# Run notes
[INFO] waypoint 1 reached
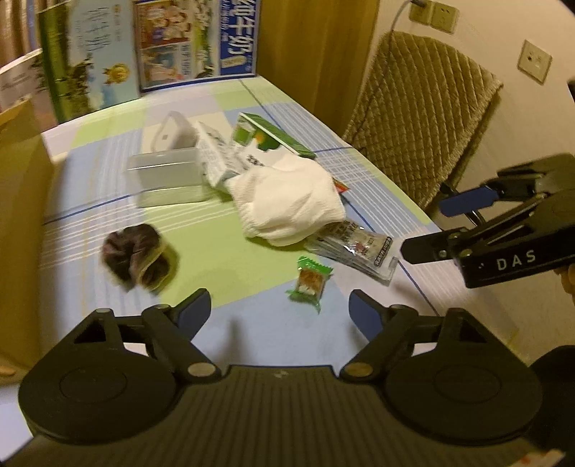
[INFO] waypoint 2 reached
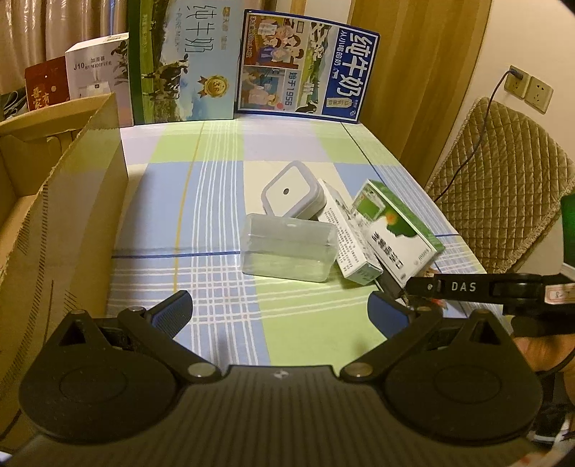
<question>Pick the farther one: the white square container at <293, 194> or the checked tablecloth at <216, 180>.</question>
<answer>checked tablecloth</answer>
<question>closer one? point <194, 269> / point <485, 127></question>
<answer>point <194, 269></answer>
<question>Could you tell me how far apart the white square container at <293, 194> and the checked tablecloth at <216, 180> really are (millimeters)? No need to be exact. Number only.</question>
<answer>126</answer>
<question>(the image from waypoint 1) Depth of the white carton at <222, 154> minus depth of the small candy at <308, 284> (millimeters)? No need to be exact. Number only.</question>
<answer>80</answer>
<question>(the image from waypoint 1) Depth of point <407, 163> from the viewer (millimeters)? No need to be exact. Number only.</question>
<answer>745</answer>
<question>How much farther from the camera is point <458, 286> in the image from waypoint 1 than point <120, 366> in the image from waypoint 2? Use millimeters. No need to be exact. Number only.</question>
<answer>195</answer>
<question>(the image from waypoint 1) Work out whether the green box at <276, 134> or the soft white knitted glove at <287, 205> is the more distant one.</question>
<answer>green box</answer>
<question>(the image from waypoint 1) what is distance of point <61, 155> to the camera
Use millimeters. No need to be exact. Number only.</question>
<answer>340</answer>
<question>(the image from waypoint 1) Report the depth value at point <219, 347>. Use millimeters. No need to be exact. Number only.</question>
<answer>189</answer>
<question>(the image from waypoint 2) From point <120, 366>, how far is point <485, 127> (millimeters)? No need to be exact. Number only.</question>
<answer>897</answer>
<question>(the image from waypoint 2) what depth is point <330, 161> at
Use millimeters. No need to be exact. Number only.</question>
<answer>424</answer>
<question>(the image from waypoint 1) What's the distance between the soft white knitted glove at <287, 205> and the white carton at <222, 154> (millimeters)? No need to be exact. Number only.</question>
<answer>118</answer>
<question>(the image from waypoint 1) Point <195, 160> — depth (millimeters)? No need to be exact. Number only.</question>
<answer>309</answer>
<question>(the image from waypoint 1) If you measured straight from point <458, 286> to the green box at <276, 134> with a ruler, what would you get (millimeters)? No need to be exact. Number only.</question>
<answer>274</answer>
